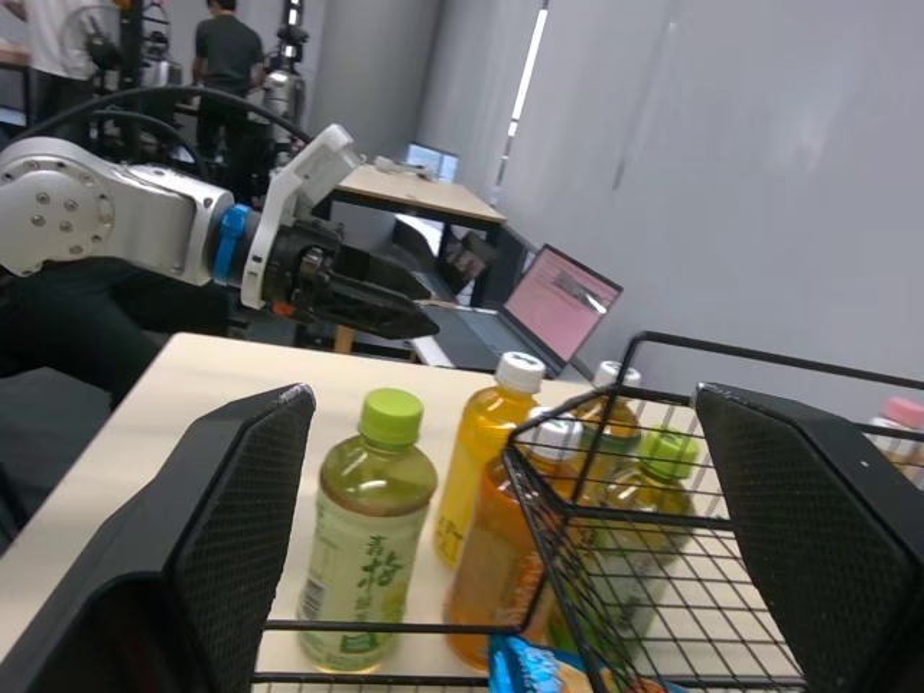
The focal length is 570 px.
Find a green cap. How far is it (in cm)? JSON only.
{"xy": [393, 412], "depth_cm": 29.1}
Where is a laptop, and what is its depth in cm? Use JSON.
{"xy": [559, 302], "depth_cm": 119.1}
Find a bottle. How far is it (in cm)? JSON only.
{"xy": [495, 410], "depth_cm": 34.2}
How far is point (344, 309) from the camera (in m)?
0.350
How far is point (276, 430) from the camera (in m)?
0.082
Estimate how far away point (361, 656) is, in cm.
31.4
